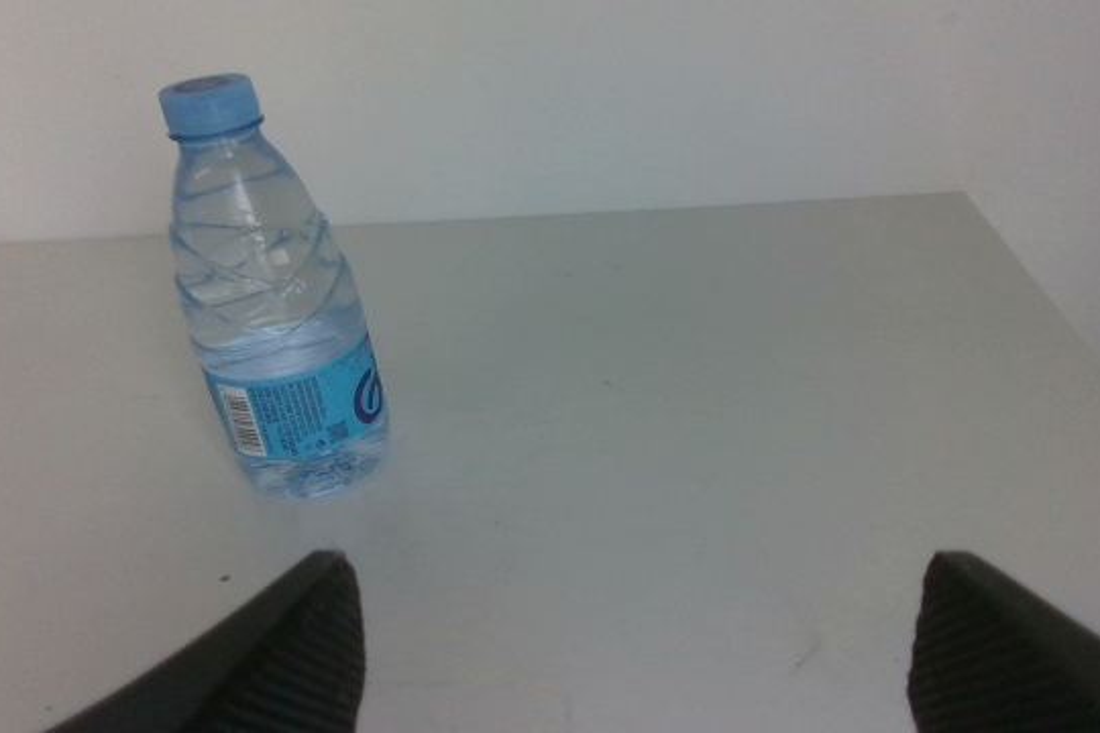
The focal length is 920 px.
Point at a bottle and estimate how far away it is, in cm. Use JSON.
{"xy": [263, 275], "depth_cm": 33.5}
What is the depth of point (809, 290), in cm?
52.4
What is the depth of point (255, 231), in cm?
32.9
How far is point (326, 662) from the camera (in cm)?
10.5
